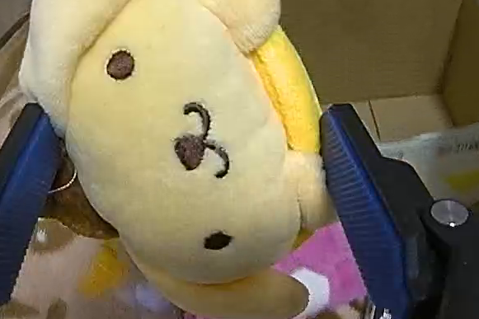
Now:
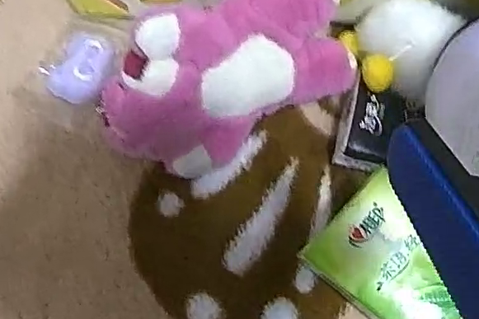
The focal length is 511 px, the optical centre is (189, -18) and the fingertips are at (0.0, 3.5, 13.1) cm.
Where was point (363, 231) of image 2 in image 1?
out of view
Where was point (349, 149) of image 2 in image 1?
out of view
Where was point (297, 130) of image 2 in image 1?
out of view
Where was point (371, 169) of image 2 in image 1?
out of view
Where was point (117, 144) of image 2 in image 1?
out of view
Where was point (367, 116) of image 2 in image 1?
[385, 312]
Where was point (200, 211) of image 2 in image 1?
out of view
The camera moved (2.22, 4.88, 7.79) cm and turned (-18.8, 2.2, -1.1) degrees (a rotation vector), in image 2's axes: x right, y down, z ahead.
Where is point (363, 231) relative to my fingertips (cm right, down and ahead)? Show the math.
In image 1: out of view, so can't triangulate
Depth by eye ≈ 18.3 cm
Right of the camera ≈ 7.2 cm
Down from the camera ≈ 10.3 cm
Offset = (right, down, depth) - fingertips = (7.2, 10.3, 18.3) - (0.0, 3.5, 13.1) = (7.2, 6.8, 5.2) cm
Would the fingertips close on that exact spot? no
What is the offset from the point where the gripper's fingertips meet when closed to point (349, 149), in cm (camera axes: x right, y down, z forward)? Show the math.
In image 1: out of view, so can't triangulate
Depth by eye ≈ 21.1 cm
Right of the camera ≈ 7.1 cm
Down from the camera ≈ 7.5 cm
Offset = (right, down, depth) - fingertips = (7.1, 7.5, 21.1) - (0.0, 3.5, 13.1) = (7.1, 4.0, 8.0) cm
Would the fingertips close on that exact spot? no
